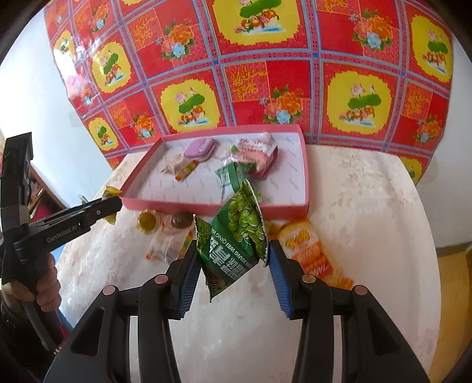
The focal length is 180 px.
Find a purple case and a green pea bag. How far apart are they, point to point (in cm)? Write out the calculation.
Purple case: at (200, 149), depth ≈ 30.2 cm
Green pea bag: at (232, 245), depth ≈ 10.3 cm
Gap across the image ≈ 12.6 cm
Depth gap = 30.2 - 10.3 = 19.9 cm
Straight-line distance = √(gap across the image² + depth gap²) = √(12.6² + 19.9²) = 23.6 cm
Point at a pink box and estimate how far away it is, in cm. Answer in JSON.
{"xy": [146, 189], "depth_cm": 29.0}
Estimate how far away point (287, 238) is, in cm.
16.6
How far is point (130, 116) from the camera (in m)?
0.323
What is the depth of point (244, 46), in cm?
19.3
